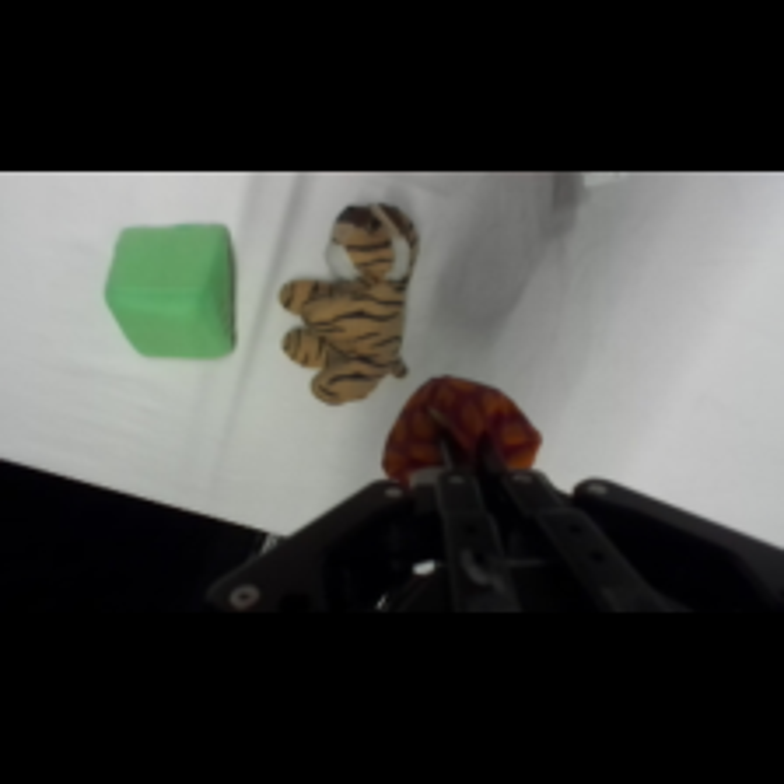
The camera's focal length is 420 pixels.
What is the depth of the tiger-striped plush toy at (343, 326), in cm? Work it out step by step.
Real size ≈ 13.1 cm
Endpoints: (335, 404), (356, 209)
Apparent size = √((356 − 335)² + (404 − 209)²) = 196 px
Distance = focal length × real size ÷ apparent size = 420 × 13.1 ÷ 196 = 28.1 cm
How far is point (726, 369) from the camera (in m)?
0.353
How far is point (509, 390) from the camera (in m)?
0.362
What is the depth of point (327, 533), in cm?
9.6
